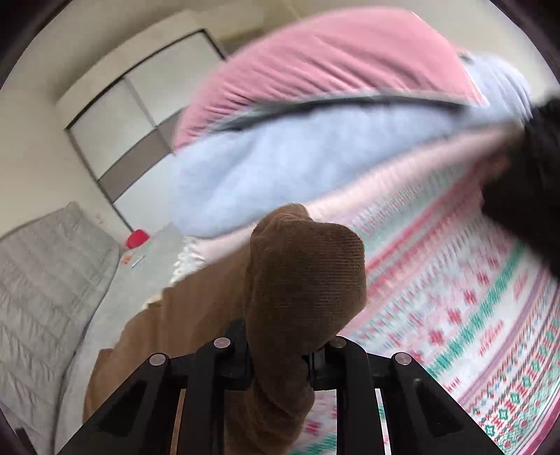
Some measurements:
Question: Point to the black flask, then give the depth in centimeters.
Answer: no black flask in view

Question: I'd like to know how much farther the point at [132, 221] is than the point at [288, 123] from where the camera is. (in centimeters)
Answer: 150.6

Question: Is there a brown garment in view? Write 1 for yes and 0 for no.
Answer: 1

